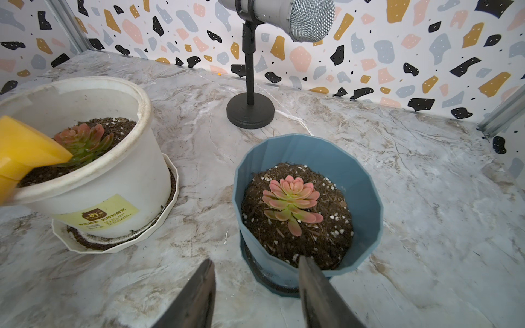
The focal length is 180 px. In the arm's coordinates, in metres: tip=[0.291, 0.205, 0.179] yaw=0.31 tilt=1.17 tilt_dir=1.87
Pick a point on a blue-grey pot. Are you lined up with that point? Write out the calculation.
Blue-grey pot: at (367, 182)
Going straight down, the gripper lands at: (256, 304)
Gap right in the image ≈ 0.108 m
Gap up in the image ≈ 0.083 m
Image right, in the arm's axes = (cos(yaw), sin(yaw)) = (cos(0.31), sin(0.31)) = (0.952, 0.305)
Image up, in the arm's axes = (-sin(yaw), cos(yaw)) = (-0.305, 0.952)
Move = gap right × image right + gap up × image up = 0.108 × (0.952, 0.305) + 0.083 × (-0.305, 0.952) = (0.078, 0.112) m
Target = tip + move = (0.291, 0.205) + (0.078, 0.112) = (0.369, 0.317) m
Length of the move = √(0.078² + 0.112²) = 0.136 m
Lined up (within 0.02 m)? 0.136 ≥ 0.02, so no
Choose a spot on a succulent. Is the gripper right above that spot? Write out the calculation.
Succulent: at (290, 202)
Going straight down, the gripper lands at: (256, 304)
Gap right in the image ≈ 0.034 m
Gap up in the image ≈ 0.074 m
Image right, in the arm's axes = (cos(yaw), sin(yaw)) = (cos(0.31), sin(0.31)) = (0.952, 0.305)
Image up, in the arm's axes = (-sin(yaw), cos(yaw)) = (-0.305, 0.952)
Move = gap right × image right + gap up × image up = 0.034 × (0.952, 0.305) + 0.074 × (-0.305, 0.952) = (0.010, 0.081) m
Target = tip + move = (0.291, 0.205) + (0.010, 0.081) = (0.301, 0.286) m
Length of the move = √(0.010² + 0.081²) = 0.082 m
Lined up (within 0.02 m)? 0.082 ≥ 0.02, so no
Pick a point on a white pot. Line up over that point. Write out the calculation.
White pot: at (114, 175)
Going straight down, the gripper lands at: (256, 304)
Gap right in the image ≈ -0.142 m
Gap up in the image ≈ 0.084 m
Image right, in the arm's axes = (cos(yaw), sin(yaw)) = (cos(0.31), sin(0.31)) = (0.952, 0.305)
Image up, in the arm's axes = (-sin(yaw), cos(yaw)) = (-0.305, 0.952)
Move = gap right × image right + gap up × image up = -0.142 × (0.952, 0.305) + 0.084 × (-0.305, 0.952) = (-0.161, 0.037) m
Target = tip + move = (0.291, 0.205) + (-0.161, 0.037) = (0.130, 0.242) m
Length of the move = √((-0.161)² + 0.037²) = 0.165 m
Lined up before the move (within 0.02 m)? 0.165 ≥ 0.02, so no
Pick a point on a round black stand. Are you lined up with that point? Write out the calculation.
Round black stand: at (249, 112)
Going straight down, the gripper lands at: (256, 304)
Gap right in the image ≈ -0.019 m
Gap up in the image ≈ 0.314 m
Image right, in the arm's axes = (cos(yaw), sin(yaw)) = (cos(0.31), sin(0.31)) = (0.952, 0.305)
Image up, in the arm's axes = (-sin(yaw), cos(yaw)) = (-0.305, 0.952)
Move = gap right × image right + gap up × image up = -0.019 × (0.952, 0.305) + 0.314 × (-0.305, 0.952) = (-0.114, 0.293) m
Target = tip + move = (0.291, 0.205) + (-0.114, 0.293) = (0.177, 0.498) m
Length of the move = √((-0.114)² + 0.293²) = 0.314 m
Lined up (within 0.02 m)? 0.314 ≥ 0.02, so no
